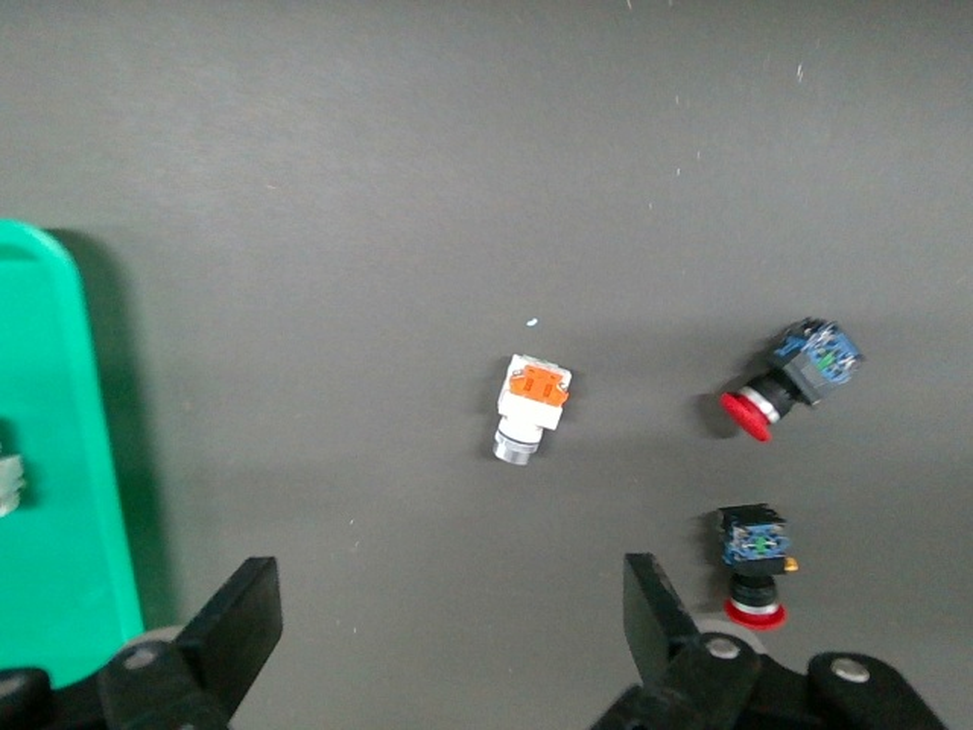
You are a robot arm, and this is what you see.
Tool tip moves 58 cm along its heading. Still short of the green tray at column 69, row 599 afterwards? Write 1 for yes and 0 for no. 0
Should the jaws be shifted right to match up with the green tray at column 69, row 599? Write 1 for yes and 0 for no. 0
